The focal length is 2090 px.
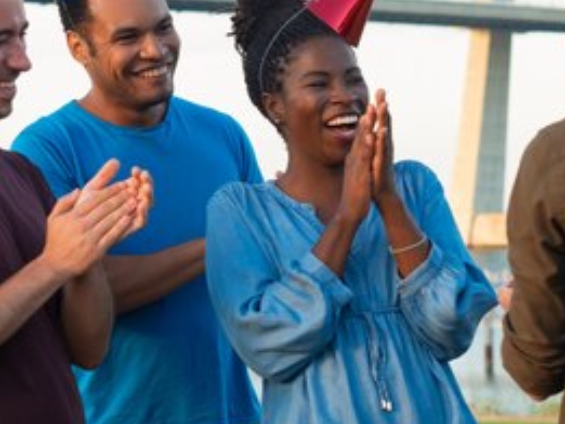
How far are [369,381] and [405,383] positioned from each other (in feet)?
0.17

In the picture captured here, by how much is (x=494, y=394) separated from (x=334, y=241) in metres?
22.6

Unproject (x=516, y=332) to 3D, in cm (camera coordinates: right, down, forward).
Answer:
(29, 15, 256)

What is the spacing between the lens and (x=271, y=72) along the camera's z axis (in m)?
3.15

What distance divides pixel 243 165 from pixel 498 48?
3232 centimetres

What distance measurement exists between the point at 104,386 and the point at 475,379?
26710 mm

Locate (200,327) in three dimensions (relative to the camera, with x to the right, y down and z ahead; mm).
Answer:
(-140, 197, 3588)

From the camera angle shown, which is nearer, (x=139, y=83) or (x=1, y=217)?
(x=1, y=217)

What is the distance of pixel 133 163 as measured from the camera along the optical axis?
3.63 meters

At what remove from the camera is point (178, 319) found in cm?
357

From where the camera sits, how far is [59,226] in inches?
115

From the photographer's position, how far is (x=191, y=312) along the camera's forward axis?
359cm

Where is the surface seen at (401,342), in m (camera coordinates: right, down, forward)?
(0.17, 0.19, 2.97)

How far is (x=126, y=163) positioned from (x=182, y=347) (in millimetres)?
345

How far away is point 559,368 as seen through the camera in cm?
260

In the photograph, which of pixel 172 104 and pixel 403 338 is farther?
pixel 172 104

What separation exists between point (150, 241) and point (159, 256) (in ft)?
0.42

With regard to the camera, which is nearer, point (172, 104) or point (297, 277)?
point (297, 277)

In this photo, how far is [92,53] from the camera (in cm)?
365

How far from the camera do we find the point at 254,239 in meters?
3.03

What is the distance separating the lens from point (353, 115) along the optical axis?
3.08 meters
